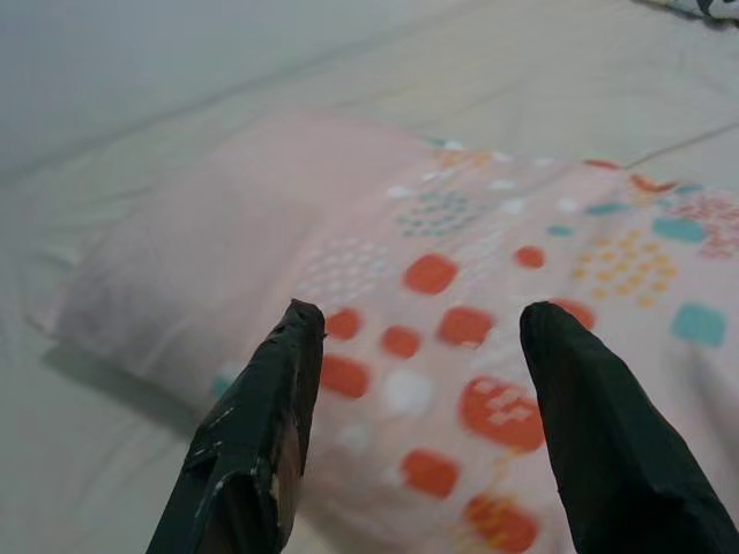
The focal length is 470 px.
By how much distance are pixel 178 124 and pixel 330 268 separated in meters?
0.67

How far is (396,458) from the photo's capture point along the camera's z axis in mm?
269

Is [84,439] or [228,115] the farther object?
[228,115]

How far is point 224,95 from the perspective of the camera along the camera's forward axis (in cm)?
87.9

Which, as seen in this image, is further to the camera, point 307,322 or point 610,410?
point 307,322

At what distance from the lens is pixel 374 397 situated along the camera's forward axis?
0.28 metres

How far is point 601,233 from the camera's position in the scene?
0.31 m

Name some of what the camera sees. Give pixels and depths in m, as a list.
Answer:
- spotted cover (462, 300): 0.289 m

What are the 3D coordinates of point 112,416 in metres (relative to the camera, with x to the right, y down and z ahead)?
(-0.264, 0.141, 0.481)

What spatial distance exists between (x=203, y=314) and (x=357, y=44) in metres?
0.76

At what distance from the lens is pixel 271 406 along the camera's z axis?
0.232 feet

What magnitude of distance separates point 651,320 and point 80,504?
488 mm

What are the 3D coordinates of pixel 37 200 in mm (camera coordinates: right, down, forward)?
(-563, -131, 794)

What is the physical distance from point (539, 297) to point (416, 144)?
0.20m

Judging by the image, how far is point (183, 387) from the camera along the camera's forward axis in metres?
0.36

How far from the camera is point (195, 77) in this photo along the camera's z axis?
846 mm

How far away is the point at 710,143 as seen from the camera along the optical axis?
584 millimetres

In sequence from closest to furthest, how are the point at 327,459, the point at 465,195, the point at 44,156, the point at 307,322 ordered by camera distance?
the point at 307,322, the point at 327,459, the point at 465,195, the point at 44,156
